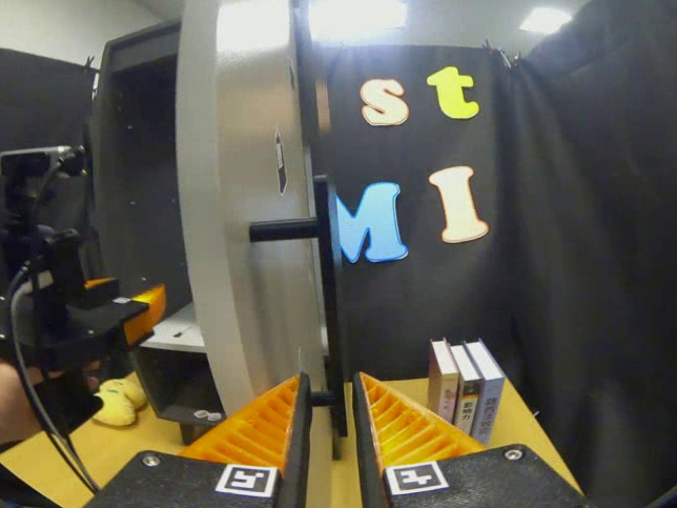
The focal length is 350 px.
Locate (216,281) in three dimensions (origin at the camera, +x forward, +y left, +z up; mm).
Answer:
(101, 38, -10)

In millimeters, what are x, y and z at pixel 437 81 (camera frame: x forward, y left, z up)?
(1159, -417, 787)

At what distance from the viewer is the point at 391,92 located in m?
1.175

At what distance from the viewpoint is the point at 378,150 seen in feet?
3.757

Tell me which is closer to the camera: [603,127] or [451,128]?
[603,127]

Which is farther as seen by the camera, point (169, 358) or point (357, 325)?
point (357, 325)

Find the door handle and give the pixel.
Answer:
(326,303)

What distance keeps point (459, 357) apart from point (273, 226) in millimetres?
528

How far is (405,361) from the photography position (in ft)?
3.332

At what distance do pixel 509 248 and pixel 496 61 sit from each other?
3.103 feet

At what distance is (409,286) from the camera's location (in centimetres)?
105.0

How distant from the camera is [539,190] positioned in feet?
3.107

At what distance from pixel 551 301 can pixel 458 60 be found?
1.153 m

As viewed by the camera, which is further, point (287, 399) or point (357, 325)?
point (357, 325)

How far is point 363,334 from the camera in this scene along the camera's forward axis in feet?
3.400

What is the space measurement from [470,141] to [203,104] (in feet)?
4.036

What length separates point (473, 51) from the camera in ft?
3.769

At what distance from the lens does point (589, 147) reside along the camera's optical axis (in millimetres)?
735
